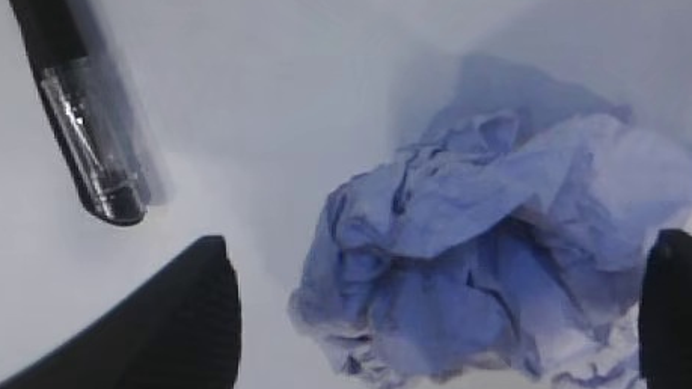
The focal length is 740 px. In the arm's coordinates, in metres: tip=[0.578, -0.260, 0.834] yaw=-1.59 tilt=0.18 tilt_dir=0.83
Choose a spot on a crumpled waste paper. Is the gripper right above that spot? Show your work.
Crumpled waste paper: at (499, 249)
Where the gripper would land: (434, 254)
Gap right in the picture ≈ 0.010 m
Gap up in the picture ≈ 0.000 m
Picture right, in the arm's axes = (cos(yaw), sin(yaw)) = (cos(-1.59), sin(-1.59)) = (-0.019, -1.000)
Picture up, in the arm's axes = (-sin(yaw), cos(yaw)) = (1.000, -0.019)
Move = gap right * picture right + gap up * picture up = 0.010 * (-0.019, -1.000) + 0.000 * (1.000, -0.019) = (0.000, -0.010) m
Goal = tip + move = (0.578, -0.260) + (0.000, -0.010) = (0.578, -0.270) m
Distance to move = sqrt(0.000^2 + (-0.010)^2) = 0.010 m
Lined up (within 0.02 m)? 0.010 < 0.02, so yes
